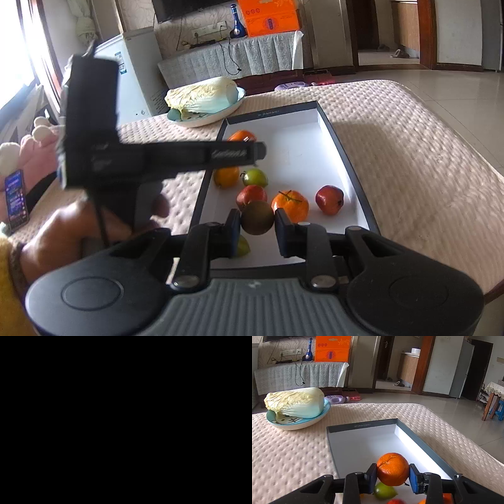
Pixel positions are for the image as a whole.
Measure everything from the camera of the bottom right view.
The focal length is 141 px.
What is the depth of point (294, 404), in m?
0.290
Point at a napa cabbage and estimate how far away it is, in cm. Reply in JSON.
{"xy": [294, 402], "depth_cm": 28.9}
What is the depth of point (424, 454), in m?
0.274
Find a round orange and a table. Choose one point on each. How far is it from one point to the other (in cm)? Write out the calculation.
Round orange: pixel (393, 469), depth ≈ 12.9 cm
Table: pixel (290, 457), depth ≈ 22.0 cm
Difference in the image plane ≈ 20.3 cm
Depth difference = 22.0 - 12.9 = 9.1 cm
Distance = √(difference in the image plane² + depth difference²) = √(20.3² + 9.1²) = 22.2 cm
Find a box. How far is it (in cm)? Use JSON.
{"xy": [364, 429], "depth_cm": 30.8}
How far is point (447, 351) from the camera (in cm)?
230.4
